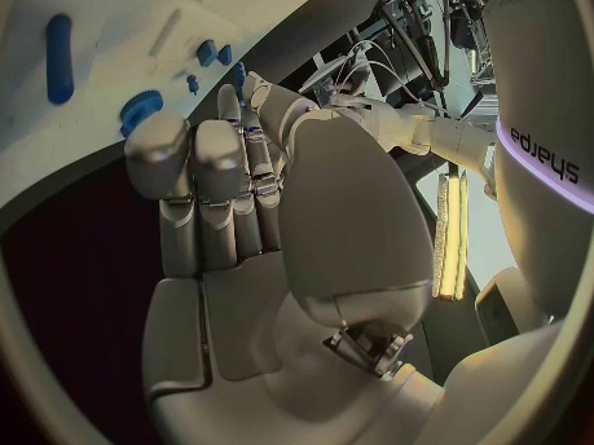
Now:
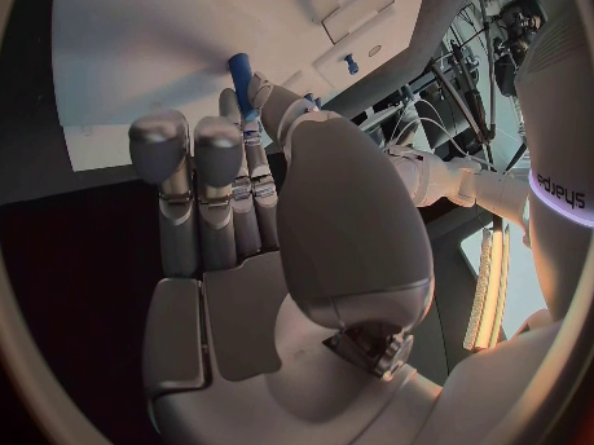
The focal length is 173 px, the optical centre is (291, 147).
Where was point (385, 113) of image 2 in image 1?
[335, 62]
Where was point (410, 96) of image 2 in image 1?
[360, 43]
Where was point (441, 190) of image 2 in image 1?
[394, 140]
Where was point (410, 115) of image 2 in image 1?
[362, 65]
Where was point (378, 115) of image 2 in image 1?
[329, 65]
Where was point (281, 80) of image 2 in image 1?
[158, 29]
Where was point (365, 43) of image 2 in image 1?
out of view
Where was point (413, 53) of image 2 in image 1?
out of view
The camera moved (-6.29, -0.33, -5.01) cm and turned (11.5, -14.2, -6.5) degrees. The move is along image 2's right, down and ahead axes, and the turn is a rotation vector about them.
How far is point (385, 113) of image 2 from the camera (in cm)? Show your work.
Same point in image 1: (335, 62)
Lens distortion: too large to triangulate
Depth ≈ 140.2 cm
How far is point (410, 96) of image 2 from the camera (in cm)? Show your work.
Same point in image 1: (360, 43)
Lens distortion: too large to triangulate
Depth ≈ 109.5 cm
